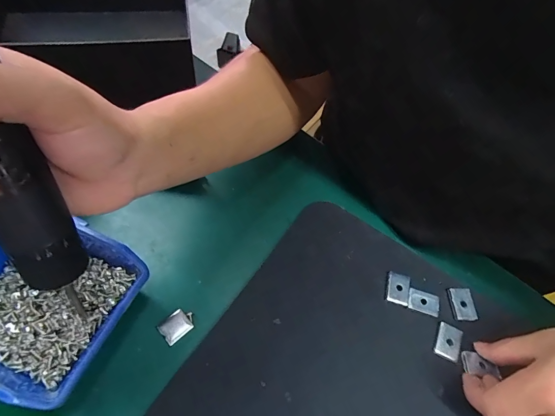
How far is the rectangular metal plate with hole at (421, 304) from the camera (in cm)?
31.4
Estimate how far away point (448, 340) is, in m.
0.298
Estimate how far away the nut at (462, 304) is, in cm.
31.9
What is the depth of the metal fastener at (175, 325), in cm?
28.7
